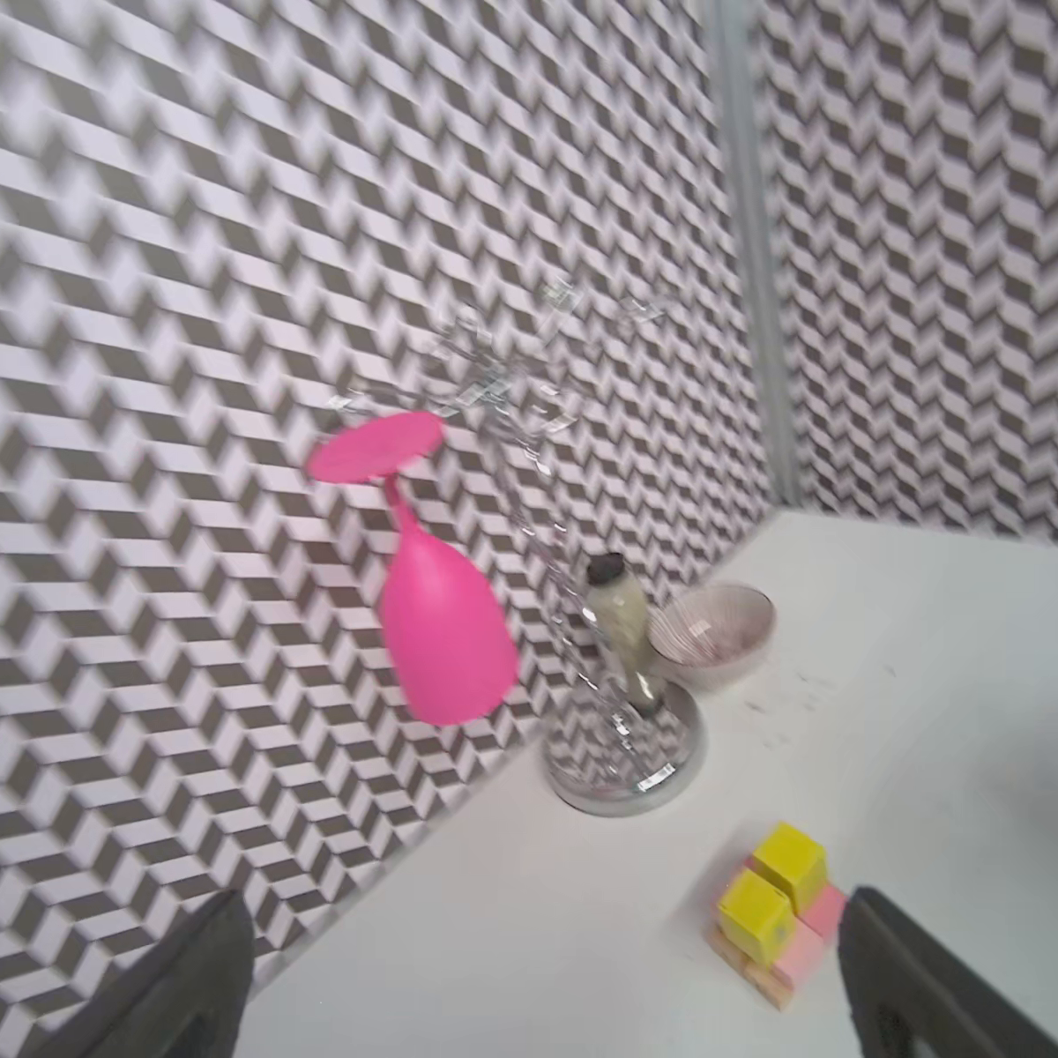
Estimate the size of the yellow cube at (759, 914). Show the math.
Physical size ≈ 3.9 cm
Edge pixels: (735, 945), (778, 890)
Apparent size = √((778 - 735)² + (945 - 890)²) = 70 px
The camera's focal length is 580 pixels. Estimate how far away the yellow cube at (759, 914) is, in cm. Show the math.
Depth = focal length × physical size / apparent size = 580 × 3.9 / 70 = 32.3 cm
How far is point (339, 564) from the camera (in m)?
0.493
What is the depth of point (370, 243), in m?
0.464
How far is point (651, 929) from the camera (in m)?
0.402
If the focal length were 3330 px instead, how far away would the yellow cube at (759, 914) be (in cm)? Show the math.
Depth = focal length × physical size / apparent size = 3330 × 3.9 / 70 = 185.5 cm
